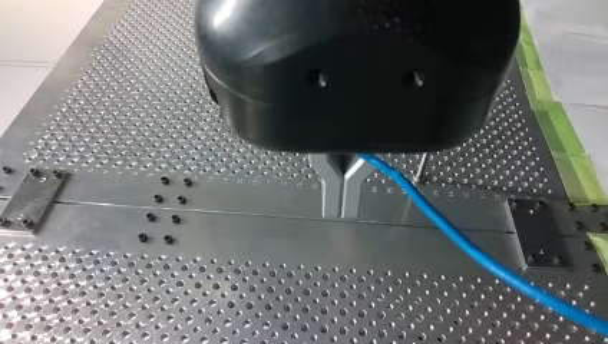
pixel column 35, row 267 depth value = 48.9 cm
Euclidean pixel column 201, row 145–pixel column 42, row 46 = 40.5 cm
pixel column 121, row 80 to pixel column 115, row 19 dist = 20.2 cm
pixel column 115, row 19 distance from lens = 83.7 cm
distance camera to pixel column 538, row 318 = 46.3 cm
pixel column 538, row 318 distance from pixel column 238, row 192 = 37.4 cm
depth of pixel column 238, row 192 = 56.6 cm
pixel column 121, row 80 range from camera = 71.3 cm
